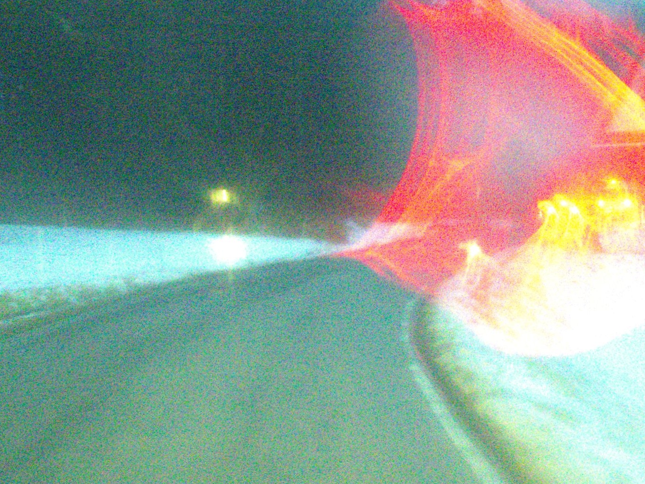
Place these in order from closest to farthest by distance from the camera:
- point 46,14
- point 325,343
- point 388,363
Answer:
point 388,363 < point 325,343 < point 46,14

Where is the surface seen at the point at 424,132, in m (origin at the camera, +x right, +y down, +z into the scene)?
(0.63, -0.67, 10.12)

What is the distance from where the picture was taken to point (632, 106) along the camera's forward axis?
1004 cm

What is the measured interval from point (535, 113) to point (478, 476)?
7.33 ft

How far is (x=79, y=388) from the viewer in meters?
14.2

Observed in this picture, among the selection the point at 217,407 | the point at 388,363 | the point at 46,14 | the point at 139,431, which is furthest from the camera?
the point at 46,14

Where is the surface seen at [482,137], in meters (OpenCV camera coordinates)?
(0.99, -0.64, 10.14)

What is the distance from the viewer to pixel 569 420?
12312mm

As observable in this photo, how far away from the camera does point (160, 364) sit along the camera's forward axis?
16.9 m

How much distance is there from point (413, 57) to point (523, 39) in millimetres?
690

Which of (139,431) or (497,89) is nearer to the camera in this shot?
(497,89)

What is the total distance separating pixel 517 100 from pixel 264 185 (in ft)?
118

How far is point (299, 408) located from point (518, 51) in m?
4.08

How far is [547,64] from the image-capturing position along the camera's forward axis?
33.0 ft

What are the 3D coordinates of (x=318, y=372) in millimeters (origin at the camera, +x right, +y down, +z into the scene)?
(-36, 1255, 15827)

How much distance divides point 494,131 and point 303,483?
2.46 metres

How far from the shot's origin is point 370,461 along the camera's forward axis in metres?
10.3

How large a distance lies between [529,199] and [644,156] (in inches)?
29.1

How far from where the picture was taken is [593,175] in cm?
1014

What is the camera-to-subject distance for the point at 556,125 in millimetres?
10118

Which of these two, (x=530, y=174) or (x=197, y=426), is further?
(x=197, y=426)

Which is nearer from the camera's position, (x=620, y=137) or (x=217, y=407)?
(x=620, y=137)

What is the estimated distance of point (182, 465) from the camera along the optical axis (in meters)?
10.1
